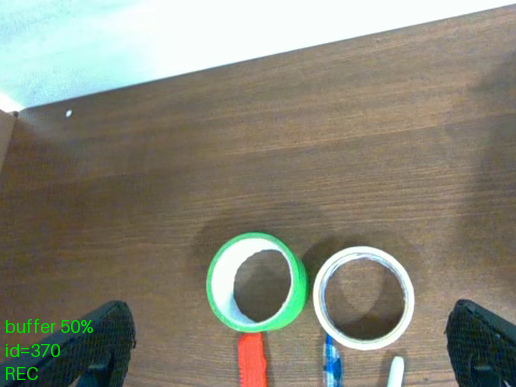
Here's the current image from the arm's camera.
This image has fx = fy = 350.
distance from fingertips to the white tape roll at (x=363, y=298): 26.6 centimeters
